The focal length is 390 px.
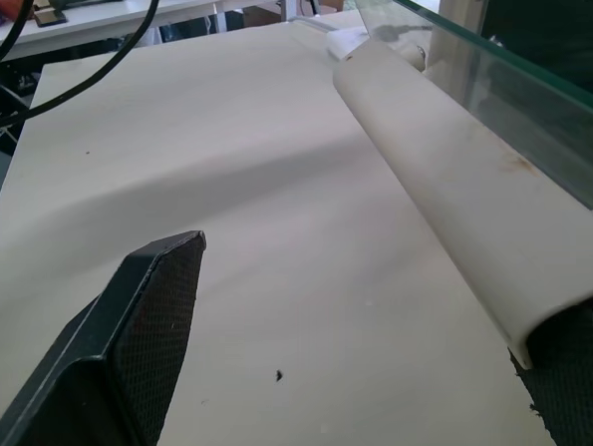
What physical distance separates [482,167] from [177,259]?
72 millimetres

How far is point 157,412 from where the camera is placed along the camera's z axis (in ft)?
0.232

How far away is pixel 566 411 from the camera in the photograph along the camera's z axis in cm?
6.7

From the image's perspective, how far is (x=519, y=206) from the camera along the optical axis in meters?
0.081

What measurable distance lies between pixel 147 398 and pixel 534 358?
7.0 centimetres

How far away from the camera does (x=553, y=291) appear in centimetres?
6.7

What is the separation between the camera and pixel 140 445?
0.220ft

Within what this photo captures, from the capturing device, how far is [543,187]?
0.082 m

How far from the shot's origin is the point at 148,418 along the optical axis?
0.067m

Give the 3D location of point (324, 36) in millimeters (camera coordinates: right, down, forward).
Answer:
(48, -324, 683)

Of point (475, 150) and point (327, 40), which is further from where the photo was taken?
point (327, 40)

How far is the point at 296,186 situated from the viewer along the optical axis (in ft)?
1.108

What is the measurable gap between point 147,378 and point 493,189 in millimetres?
79

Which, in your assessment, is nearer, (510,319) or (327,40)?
(510,319)

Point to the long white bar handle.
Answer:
(448, 221)

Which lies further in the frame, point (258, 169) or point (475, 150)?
point (258, 169)

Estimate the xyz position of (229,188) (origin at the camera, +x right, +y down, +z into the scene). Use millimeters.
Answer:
(-59, -31, 345)

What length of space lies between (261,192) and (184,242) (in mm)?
248
